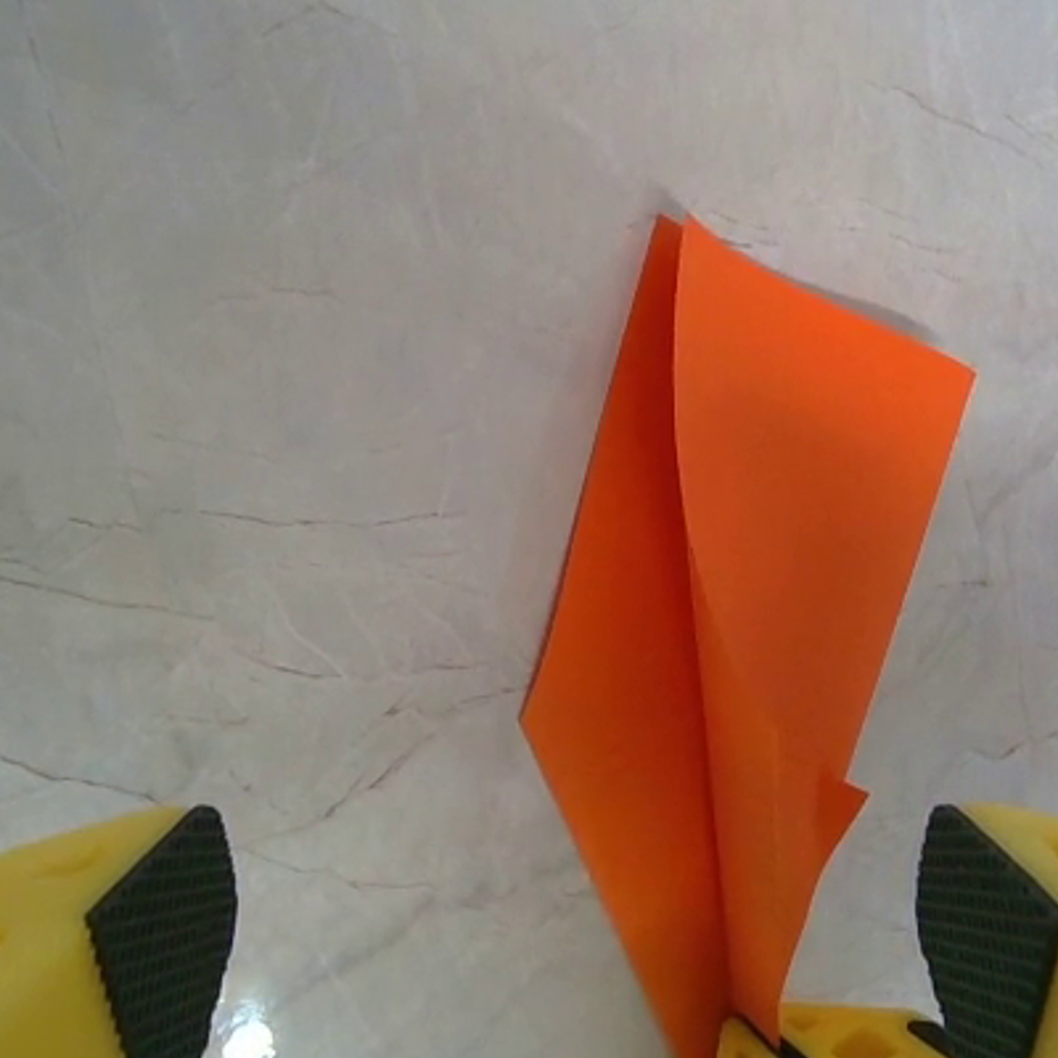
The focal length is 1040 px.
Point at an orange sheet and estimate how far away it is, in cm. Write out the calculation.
Pixel: (776, 437)
Edge pixels: (638, 968), (814, 298)
Apparent span = √((814 − 638)² + (968 − 298)²) = 693 px
Physical span ≈ 14.3 cm
Distance = focal length × physical span ÷ apparent span = 1040 × 14.3 ÷ 693 = 21.5 cm
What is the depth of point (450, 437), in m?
0.172
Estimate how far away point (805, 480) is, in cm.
22.4
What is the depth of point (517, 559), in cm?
18.2
